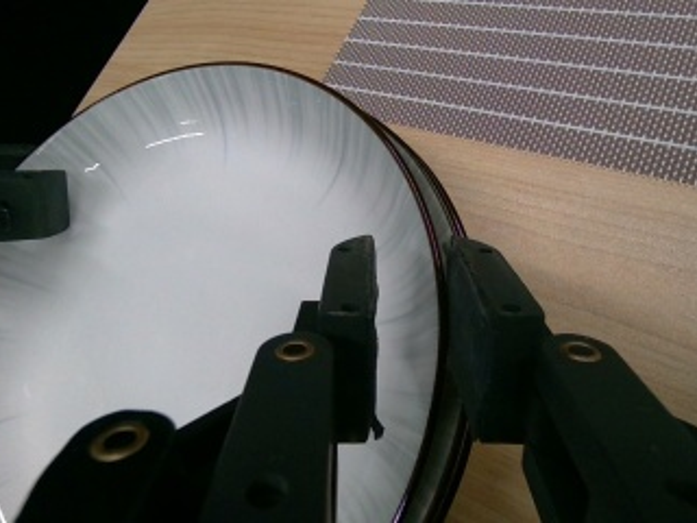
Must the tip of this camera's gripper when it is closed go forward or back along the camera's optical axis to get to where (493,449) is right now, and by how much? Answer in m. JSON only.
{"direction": "forward", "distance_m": 0.020}

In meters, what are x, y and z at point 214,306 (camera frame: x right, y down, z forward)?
(-0.047, 0.016, 0.170)

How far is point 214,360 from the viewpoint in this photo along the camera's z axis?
16.6 cm

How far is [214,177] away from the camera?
17.5 centimetres

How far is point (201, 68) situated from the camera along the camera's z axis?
16.0 centimetres

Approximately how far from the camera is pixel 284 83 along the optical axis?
0.492 ft

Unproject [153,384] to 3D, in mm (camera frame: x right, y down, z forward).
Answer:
(-70, 45, 174)

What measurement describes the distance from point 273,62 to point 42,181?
11.5 cm

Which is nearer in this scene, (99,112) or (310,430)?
(310,430)

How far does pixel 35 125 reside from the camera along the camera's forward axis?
13.42 inches

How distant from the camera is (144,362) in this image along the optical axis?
6.97 inches

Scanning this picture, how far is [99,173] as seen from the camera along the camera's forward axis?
7.07 inches

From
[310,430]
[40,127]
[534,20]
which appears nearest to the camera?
[310,430]

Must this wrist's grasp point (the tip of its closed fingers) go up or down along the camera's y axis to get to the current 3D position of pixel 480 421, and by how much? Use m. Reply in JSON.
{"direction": "down", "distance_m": 0.018}

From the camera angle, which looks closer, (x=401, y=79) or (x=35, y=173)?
(x=35, y=173)

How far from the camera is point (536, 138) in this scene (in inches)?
6.35

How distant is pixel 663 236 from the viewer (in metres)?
0.14

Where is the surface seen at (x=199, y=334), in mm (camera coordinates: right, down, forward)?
(-53, 26, 170)

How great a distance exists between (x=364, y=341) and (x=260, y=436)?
0.083ft

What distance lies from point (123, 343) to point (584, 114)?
0.19 m

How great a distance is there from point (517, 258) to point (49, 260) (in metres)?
0.17

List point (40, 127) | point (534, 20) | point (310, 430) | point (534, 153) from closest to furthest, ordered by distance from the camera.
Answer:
point (310, 430), point (534, 153), point (534, 20), point (40, 127)

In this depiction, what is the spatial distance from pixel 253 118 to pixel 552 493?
141 millimetres

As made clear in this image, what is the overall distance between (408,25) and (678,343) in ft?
0.53

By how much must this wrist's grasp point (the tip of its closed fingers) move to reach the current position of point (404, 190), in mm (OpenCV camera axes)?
(0, -27, 11)

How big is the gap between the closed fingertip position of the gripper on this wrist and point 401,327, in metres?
0.02

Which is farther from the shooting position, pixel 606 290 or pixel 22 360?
pixel 22 360
